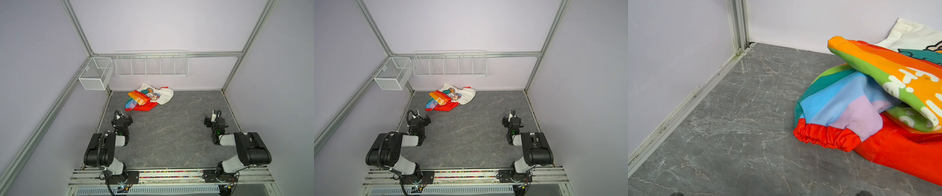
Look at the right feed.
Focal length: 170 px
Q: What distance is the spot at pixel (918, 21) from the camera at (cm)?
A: 36.9 centimetres
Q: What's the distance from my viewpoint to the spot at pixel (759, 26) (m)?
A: 0.464 metres
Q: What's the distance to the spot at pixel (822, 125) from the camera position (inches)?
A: 8.4 inches
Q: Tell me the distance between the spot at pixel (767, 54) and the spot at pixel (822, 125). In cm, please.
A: 25.2 centimetres
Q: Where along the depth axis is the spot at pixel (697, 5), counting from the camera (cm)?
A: 32.4 centimetres
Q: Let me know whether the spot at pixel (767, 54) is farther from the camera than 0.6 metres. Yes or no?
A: No
